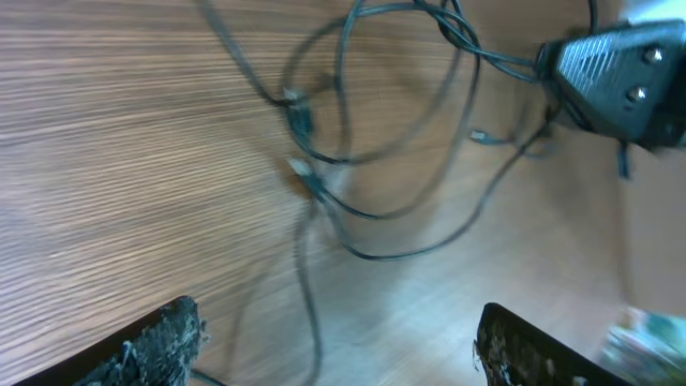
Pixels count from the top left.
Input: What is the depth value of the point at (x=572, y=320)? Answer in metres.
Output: 0.554 m.
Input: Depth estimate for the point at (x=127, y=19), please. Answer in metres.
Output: 0.179 m.
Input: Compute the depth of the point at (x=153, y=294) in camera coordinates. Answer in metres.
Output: 0.187 m.
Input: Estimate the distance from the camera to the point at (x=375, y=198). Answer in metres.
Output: 0.287 m.
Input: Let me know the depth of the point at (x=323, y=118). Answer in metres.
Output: 0.254 m.
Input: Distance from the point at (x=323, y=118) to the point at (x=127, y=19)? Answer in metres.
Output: 0.128 m.
